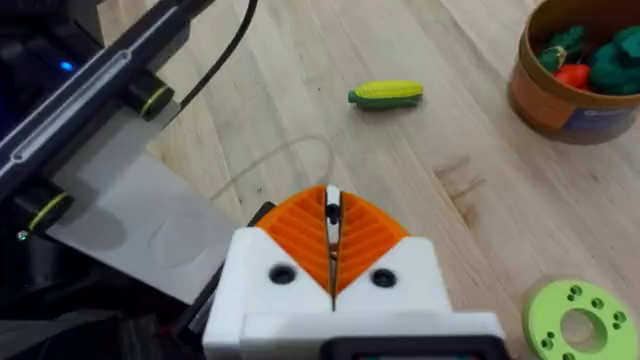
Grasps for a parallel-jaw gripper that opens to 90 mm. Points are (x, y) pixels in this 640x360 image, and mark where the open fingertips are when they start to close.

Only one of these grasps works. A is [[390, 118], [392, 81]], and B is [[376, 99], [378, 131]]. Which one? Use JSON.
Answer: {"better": "A", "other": "finger_hits_object"}

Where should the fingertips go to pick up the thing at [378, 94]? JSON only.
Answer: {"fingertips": [[377, 78], [398, 121]]}

